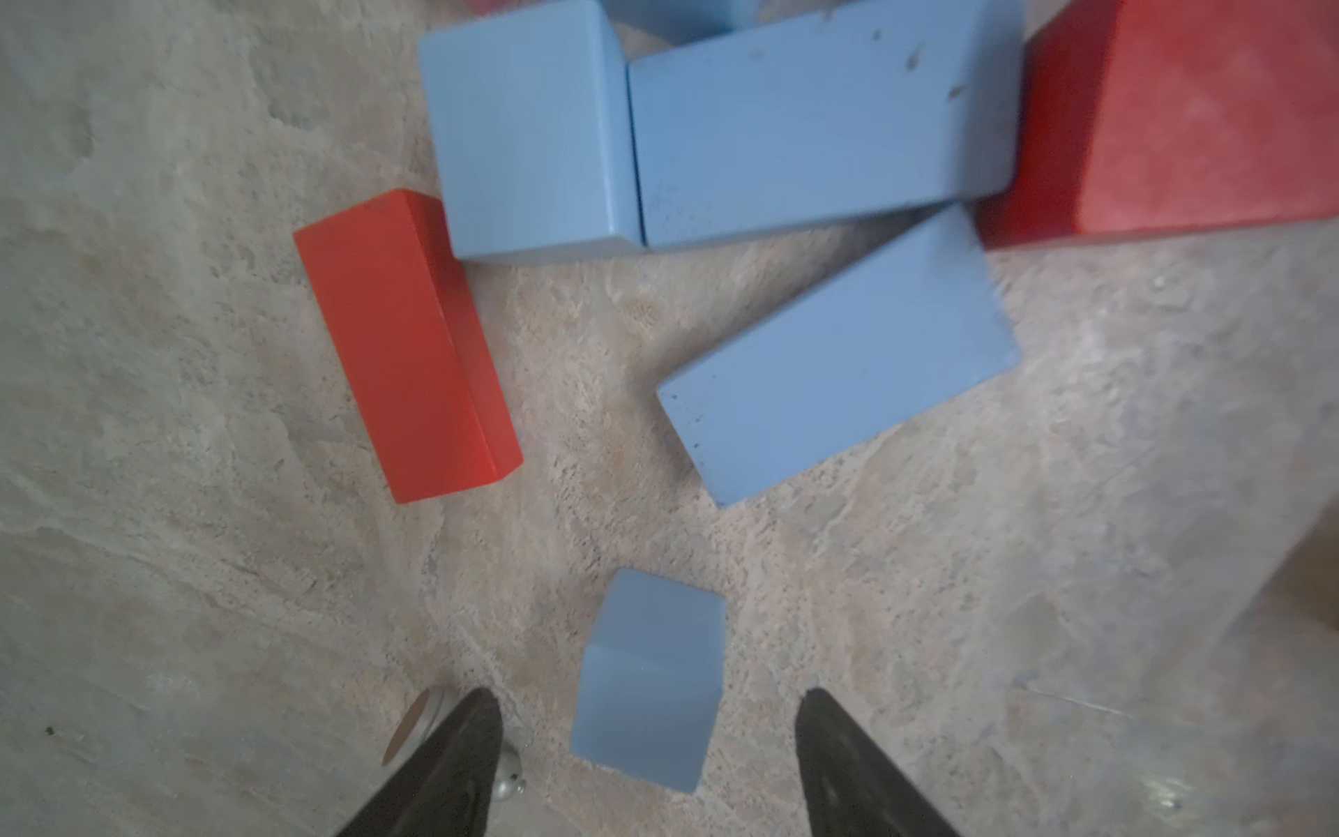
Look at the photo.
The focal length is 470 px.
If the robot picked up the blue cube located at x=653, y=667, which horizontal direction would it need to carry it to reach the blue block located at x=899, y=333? right
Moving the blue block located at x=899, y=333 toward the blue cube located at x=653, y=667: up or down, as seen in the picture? down
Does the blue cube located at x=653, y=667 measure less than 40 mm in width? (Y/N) Y
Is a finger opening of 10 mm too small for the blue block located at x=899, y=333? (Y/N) Y
